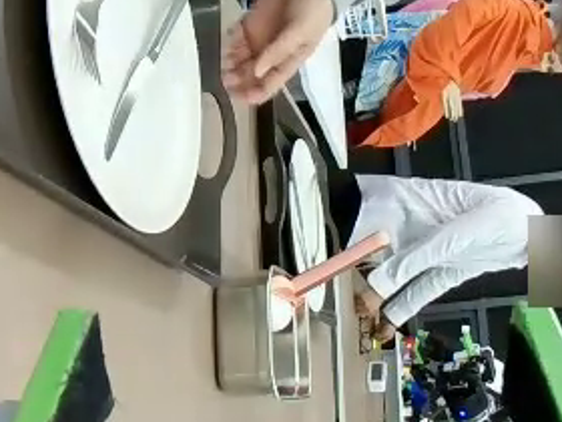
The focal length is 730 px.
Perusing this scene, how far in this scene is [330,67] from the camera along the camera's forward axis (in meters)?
1.798

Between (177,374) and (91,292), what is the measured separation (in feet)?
0.506

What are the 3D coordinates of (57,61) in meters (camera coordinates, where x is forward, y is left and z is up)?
(0.390, 0.126, 0.082)

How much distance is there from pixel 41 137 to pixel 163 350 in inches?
8.51

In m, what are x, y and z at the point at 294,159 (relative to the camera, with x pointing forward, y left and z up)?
(0.997, -0.018, 0.070)

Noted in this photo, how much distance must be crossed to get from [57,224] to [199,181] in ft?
0.842

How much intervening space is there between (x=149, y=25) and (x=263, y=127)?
0.372 m

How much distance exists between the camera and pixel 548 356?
123 mm

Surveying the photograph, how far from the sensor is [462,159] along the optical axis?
16.445ft

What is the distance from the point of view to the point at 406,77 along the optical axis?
6.776 feet

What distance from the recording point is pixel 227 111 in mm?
766

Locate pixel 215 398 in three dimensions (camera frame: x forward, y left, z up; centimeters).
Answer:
(65.4, 6.0, -17.3)

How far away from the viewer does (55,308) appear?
397mm

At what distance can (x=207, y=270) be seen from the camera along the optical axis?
64.0 cm

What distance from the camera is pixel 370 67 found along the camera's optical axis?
2.200m

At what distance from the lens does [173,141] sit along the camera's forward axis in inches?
22.33
